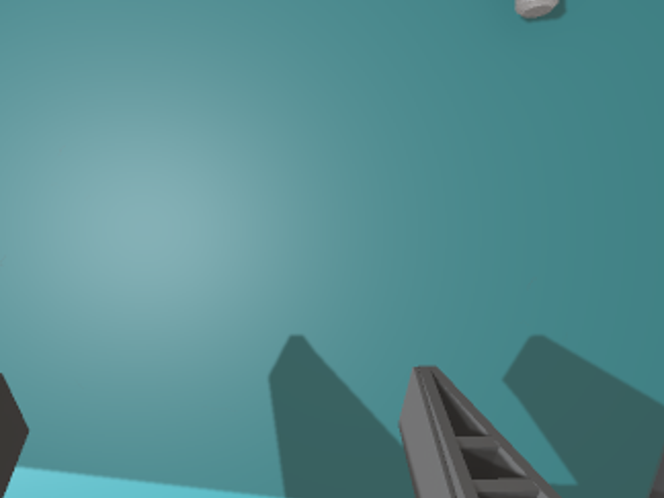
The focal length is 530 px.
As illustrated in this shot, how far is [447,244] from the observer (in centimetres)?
17.6

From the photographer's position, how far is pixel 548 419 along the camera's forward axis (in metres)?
0.174

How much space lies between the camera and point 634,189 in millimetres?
172

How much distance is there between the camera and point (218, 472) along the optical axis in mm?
180

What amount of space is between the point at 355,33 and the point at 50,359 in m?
0.157

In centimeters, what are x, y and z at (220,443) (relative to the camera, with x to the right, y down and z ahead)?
(-3.9, 6.8, 18.0)

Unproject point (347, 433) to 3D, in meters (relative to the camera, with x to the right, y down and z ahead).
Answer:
(0.005, 0.062, 0.178)

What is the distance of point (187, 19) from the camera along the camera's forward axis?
181mm

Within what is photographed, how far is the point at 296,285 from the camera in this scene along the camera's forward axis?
179mm

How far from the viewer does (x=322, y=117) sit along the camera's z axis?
0.178 m

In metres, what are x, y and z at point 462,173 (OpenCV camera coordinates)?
(0.041, -0.024, 0.176)

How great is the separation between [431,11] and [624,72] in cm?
6.2

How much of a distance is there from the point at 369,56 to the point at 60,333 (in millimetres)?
146

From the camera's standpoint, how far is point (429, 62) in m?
0.176

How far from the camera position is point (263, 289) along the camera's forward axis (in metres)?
0.180
